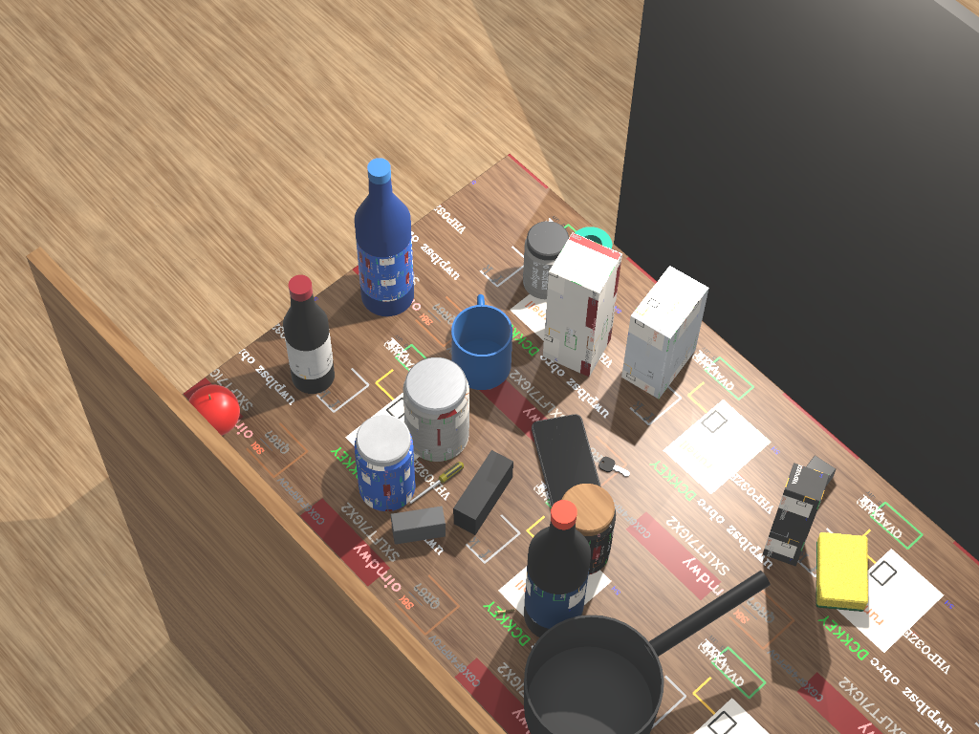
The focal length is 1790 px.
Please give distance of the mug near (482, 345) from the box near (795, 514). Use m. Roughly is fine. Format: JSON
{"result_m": 0.5}
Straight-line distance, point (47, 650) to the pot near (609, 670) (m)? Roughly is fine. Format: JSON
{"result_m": 1.2}
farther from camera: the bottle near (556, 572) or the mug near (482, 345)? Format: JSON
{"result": "mug"}
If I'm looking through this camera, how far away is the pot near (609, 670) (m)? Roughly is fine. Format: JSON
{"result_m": 2.3}
